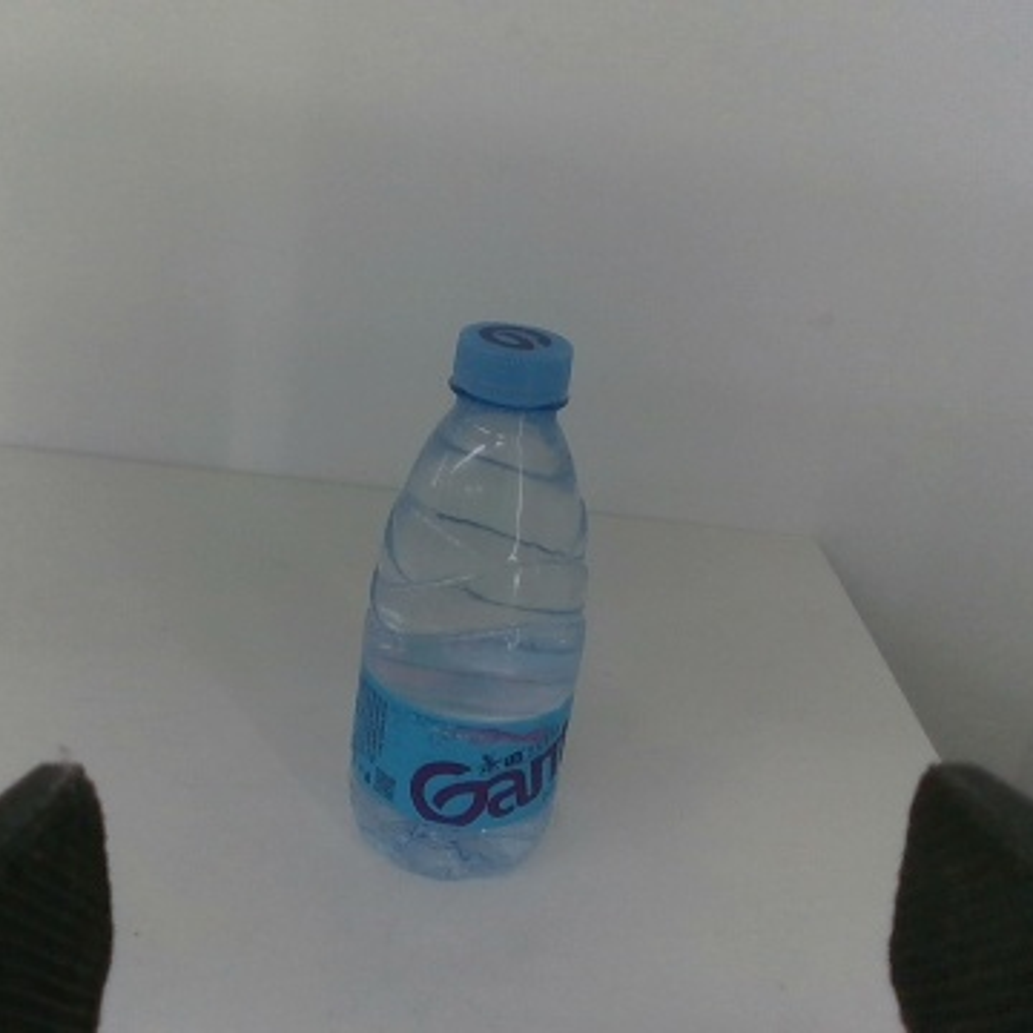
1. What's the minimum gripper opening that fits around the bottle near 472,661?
63 millimetres
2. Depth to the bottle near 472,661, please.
358 millimetres
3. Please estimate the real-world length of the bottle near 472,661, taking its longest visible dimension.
163 millimetres
